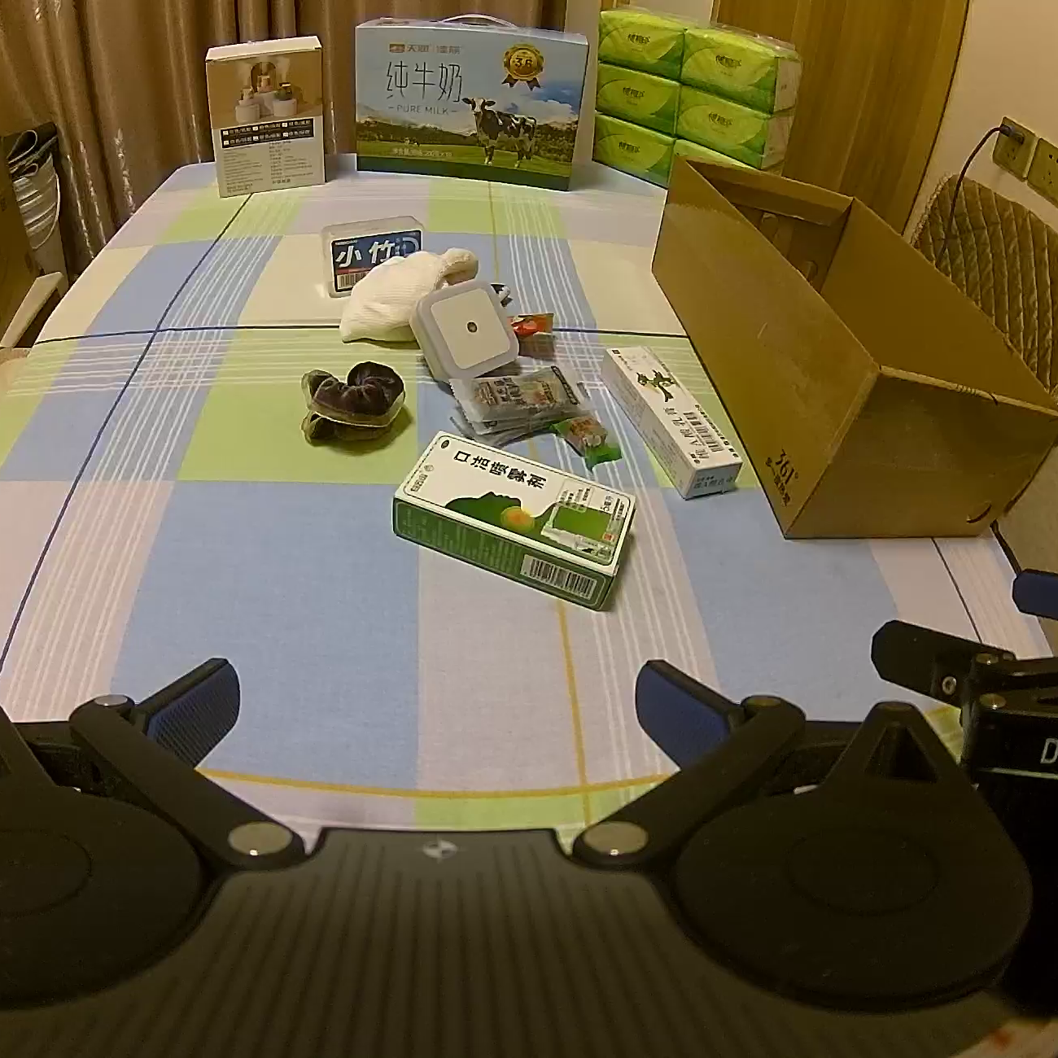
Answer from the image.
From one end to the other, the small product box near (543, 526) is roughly 11.5 cm.
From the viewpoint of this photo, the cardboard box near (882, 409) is 25.1 cm away.
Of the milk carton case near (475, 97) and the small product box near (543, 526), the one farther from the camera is the milk carton case.
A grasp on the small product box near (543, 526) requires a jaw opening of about 6.3 cm.
